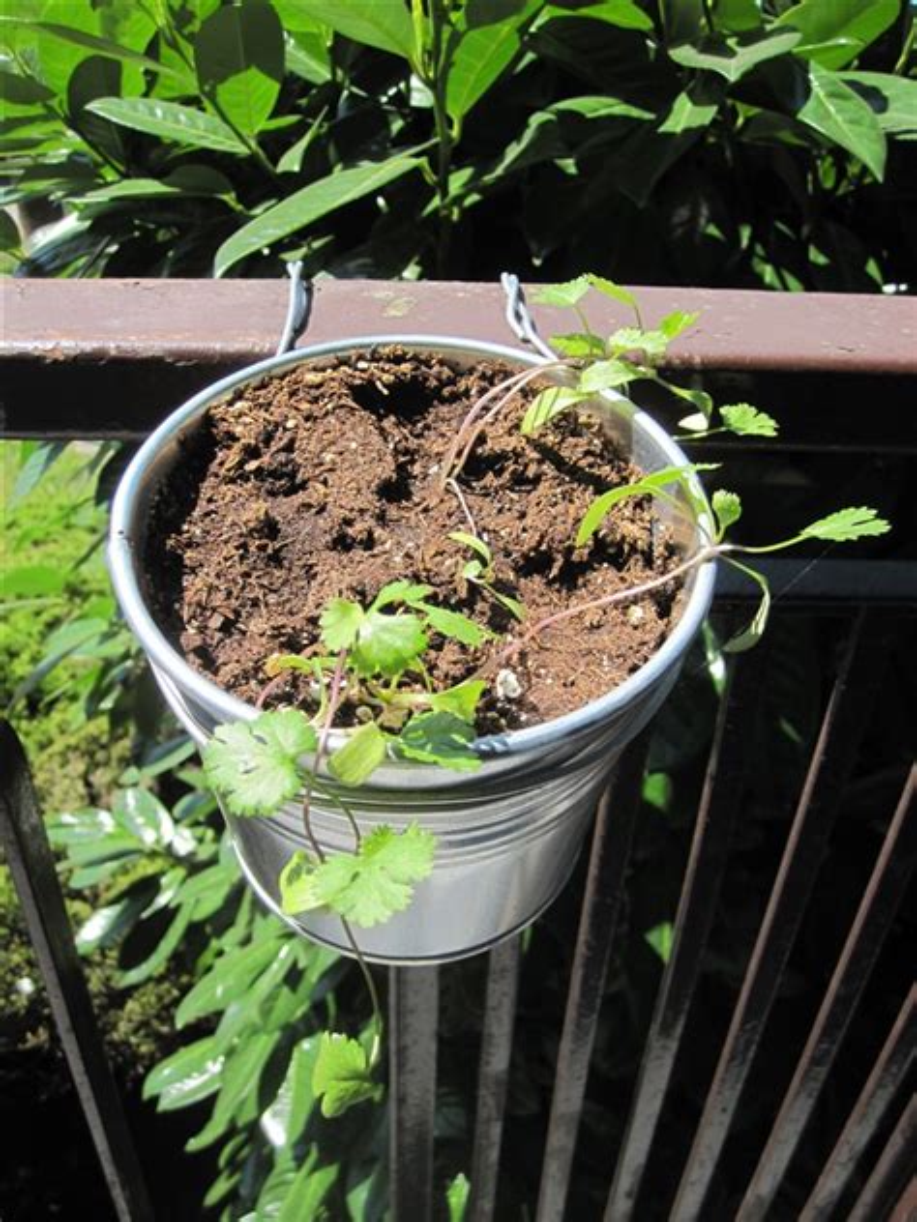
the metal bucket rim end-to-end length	154 mm
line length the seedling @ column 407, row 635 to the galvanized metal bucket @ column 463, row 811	52 mm
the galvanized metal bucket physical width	164 mm
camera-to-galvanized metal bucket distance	498 mm
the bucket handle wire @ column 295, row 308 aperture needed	7 mm
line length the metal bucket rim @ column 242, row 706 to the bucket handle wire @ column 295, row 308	156 mm
